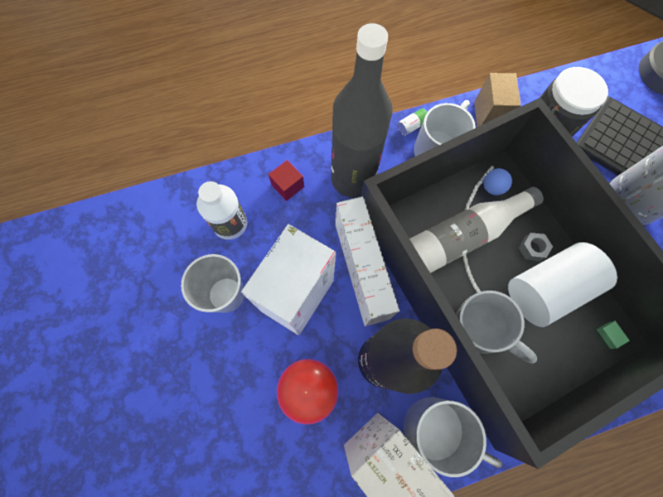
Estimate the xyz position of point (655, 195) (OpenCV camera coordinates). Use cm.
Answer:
(44.9, -7.3, 55.4)

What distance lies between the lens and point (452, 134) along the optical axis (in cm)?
69.8

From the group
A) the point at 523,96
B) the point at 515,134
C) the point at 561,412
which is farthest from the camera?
the point at 523,96

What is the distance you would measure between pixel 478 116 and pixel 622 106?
260 millimetres

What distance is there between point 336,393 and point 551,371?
0.32m

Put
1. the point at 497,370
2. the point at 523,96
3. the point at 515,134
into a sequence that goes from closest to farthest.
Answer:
the point at 497,370 < the point at 515,134 < the point at 523,96

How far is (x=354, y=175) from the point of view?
59.5 cm

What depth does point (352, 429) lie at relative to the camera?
56.5 cm

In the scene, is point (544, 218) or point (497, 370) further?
point (544, 218)

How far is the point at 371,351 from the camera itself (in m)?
0.42

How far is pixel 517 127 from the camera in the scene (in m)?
0.63

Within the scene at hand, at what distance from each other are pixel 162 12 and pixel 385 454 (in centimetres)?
196.5

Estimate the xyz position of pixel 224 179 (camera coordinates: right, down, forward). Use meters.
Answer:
(-0.182, -0.118, 0.679)

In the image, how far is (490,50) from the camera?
1.68 meters

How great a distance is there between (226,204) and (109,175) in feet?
3.83

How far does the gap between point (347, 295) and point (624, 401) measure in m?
0.37

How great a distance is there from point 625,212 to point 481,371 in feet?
0.98

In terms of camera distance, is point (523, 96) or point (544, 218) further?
point (523, 96)

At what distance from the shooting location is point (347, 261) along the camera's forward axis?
0.62 metres

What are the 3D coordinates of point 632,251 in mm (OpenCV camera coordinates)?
(416, 4, 552)

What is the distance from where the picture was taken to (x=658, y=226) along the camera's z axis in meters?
0.66

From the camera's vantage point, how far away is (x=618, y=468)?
1.22 meters
